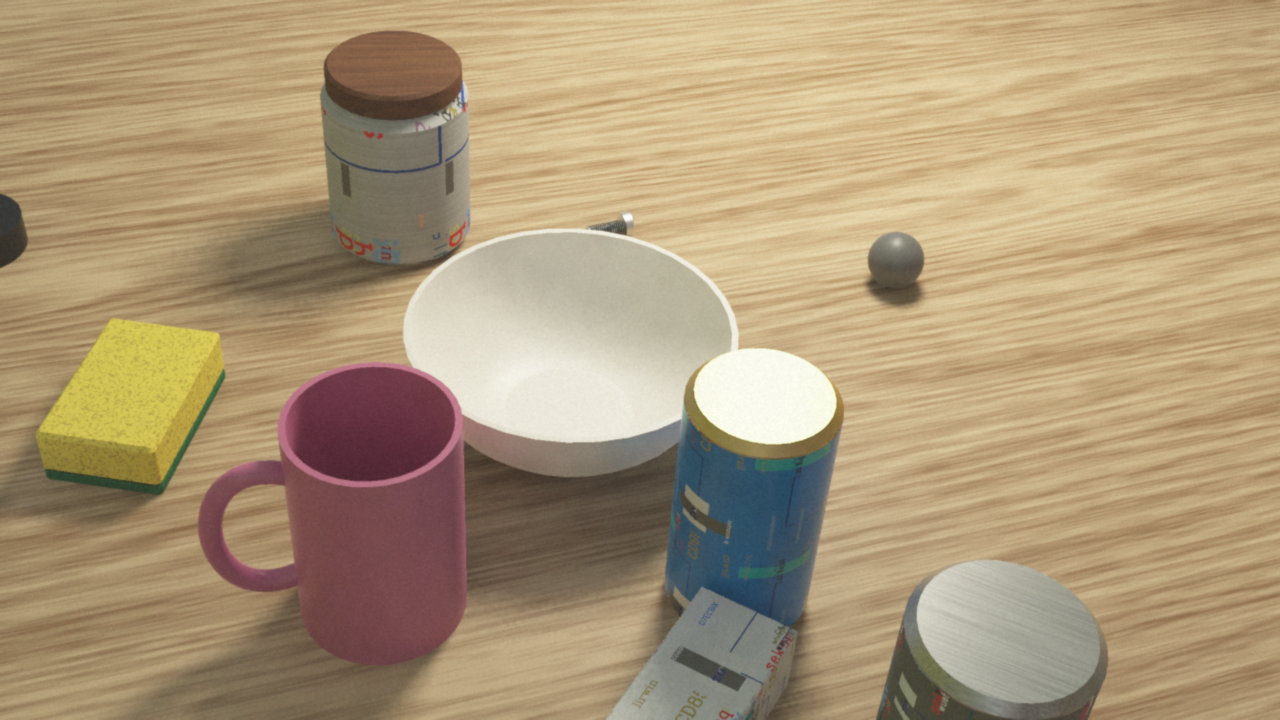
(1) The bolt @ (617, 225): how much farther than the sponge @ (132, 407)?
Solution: Roughly 17.2 cm farther from the camera.
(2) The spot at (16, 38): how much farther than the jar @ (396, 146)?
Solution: Roughly 22.6 cm farther from the camera.
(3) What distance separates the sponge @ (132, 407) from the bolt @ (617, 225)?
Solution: Somewhere around 30.4 cm.
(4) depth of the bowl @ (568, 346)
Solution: Depth: 81.6 cm.
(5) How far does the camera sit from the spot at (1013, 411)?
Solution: Its depth is about 80.9 cm.
